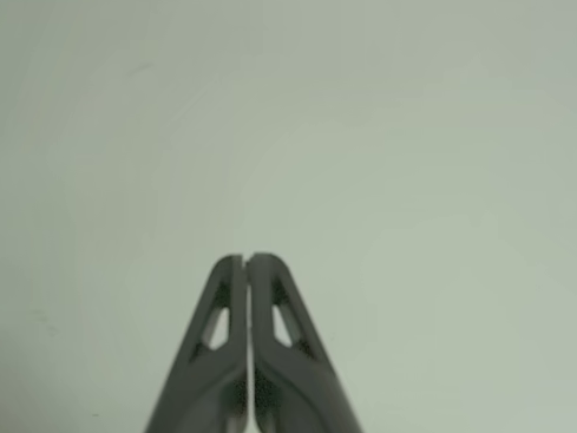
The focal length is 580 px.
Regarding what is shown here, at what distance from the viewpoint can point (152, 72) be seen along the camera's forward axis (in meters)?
0.614

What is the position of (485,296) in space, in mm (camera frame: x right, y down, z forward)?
(260, 107, 787)

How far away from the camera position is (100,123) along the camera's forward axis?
0.639m

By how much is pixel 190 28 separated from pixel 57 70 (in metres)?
0.154

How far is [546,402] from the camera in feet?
2.926

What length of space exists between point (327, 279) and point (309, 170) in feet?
0.522

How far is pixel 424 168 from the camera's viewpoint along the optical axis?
0.688 meters

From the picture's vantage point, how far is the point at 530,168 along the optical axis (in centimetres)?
69.4

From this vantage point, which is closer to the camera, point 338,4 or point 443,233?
point 338,4

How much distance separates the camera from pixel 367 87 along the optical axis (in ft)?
2.088

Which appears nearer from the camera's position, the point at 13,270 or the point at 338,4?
the point at 338,4

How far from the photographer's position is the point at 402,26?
60.6 cm

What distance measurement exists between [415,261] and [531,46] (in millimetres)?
283

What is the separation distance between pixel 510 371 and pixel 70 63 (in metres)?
0.723

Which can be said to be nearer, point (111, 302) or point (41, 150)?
point (41, 150)

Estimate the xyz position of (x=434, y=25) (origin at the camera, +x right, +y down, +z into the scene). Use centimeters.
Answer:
(14.9, -19.7, 60.7)

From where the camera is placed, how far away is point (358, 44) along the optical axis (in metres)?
0.612

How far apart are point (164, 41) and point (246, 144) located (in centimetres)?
14.4

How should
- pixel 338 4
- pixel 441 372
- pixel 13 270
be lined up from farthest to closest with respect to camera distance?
1. pixel 441 372
2. pixel 13 270
3. pixel 338 4

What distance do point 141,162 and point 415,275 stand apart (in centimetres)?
37.9

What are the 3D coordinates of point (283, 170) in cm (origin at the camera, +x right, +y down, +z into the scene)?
(-0.6, -5.4, 68.1)

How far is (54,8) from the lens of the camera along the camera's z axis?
0.574m

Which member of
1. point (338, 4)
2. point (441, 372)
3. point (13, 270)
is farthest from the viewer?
point (441, 372)
